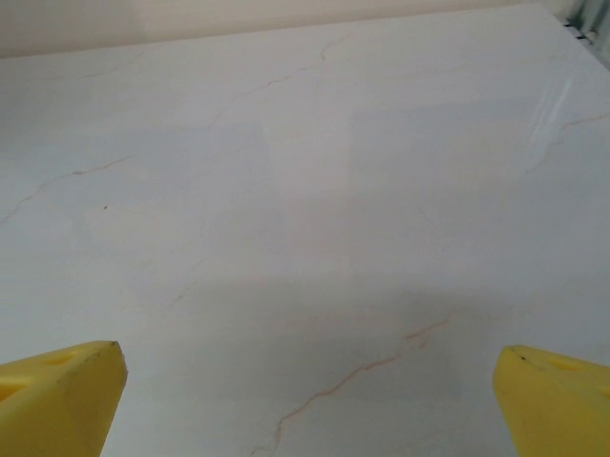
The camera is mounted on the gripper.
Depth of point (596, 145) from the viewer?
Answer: roughly 0.262 m
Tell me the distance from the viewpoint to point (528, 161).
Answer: roughly 0.258 m
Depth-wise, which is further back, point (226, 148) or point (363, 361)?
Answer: point (226, 148)
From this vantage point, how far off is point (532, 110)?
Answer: roughly 0.292 m
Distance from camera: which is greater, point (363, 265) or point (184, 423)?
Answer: point (363, 265)
